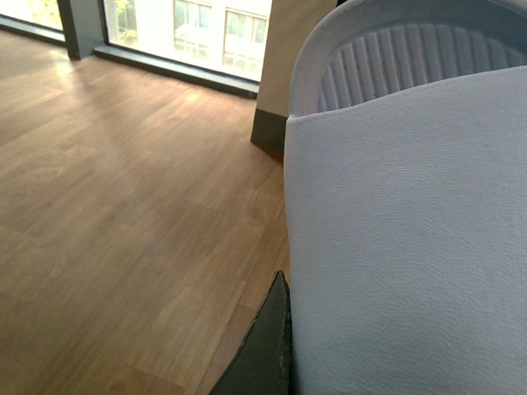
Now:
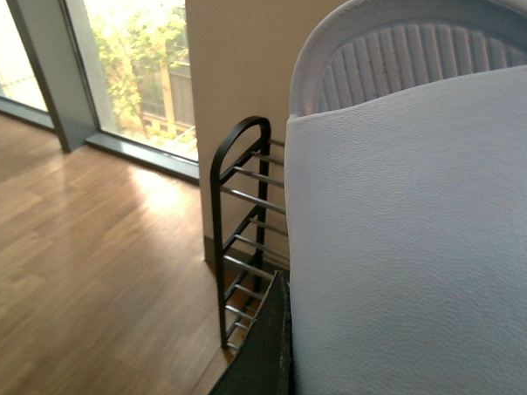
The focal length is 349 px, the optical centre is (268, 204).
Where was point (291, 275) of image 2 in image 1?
on the gripper
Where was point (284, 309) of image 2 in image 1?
on the gripper
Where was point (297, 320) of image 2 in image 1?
on the gripper
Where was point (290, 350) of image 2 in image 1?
on the gripper
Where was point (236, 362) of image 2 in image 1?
on the gripper
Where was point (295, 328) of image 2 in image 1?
on the gripper
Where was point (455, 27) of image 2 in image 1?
moved
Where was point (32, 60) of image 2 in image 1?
out of view
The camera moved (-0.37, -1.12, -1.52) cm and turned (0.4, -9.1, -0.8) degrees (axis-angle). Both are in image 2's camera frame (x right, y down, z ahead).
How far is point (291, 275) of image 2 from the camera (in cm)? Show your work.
Match in image 1: it moves with the camera, so can't triangulate
Estimated depth ~ 8.3 cm
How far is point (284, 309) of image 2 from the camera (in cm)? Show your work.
Match in image 1: it moves with the camera, so can't triangulate
Estimated depth ~ 7.6 cm
